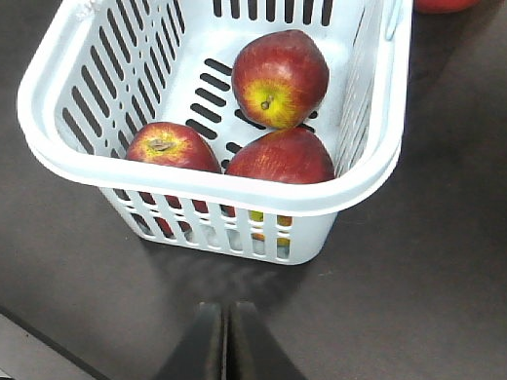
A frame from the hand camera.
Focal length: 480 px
For my lab report, what is the width of the apple at (281,73)? A rough figure will do.
7 centimeters.

